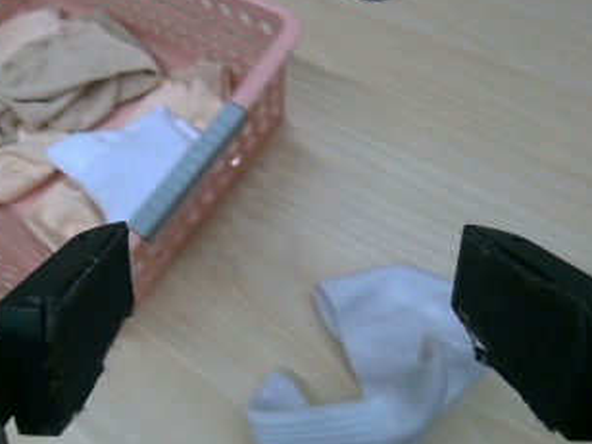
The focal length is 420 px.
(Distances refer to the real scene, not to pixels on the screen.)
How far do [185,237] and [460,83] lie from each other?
218mm

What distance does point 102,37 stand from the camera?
301mm

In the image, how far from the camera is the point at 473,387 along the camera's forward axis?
0.23 metres

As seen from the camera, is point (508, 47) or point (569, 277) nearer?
point (569, 277)

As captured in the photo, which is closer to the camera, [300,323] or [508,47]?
[300,323]

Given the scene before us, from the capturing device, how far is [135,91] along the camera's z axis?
0.974ft

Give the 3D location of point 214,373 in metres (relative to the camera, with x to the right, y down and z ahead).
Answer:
(-0.047, 0.087, 0.236)

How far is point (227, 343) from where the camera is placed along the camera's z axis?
242 mm

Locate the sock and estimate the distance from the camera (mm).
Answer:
(387, 362), 233 mm

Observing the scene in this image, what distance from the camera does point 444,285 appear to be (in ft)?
0.80

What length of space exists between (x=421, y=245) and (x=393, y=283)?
3.6 centimetres

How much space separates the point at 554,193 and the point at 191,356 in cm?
24.2

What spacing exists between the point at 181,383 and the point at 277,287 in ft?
0.26

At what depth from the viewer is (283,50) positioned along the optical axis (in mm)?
214

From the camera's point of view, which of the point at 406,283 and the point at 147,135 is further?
the point at 147,135

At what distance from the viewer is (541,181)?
0.905 ft

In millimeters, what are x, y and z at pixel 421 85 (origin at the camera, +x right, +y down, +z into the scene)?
(88, -97, 305)

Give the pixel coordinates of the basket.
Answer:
(266, 47)

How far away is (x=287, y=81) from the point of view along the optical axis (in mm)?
310
